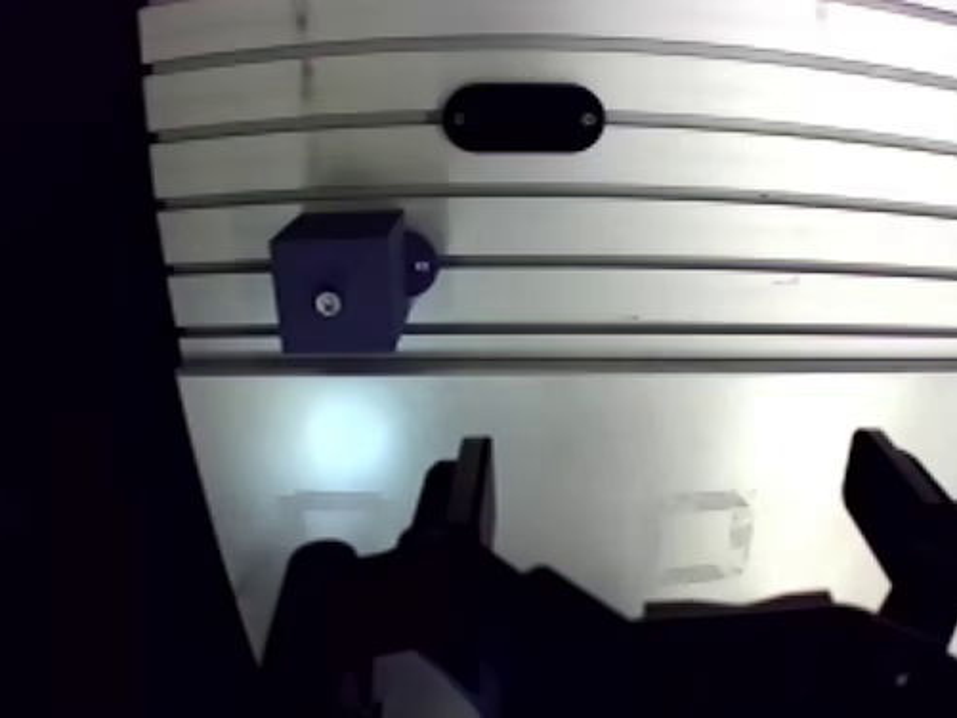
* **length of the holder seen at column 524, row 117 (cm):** 11
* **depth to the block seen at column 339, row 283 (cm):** 43
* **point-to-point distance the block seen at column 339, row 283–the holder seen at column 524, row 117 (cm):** 16
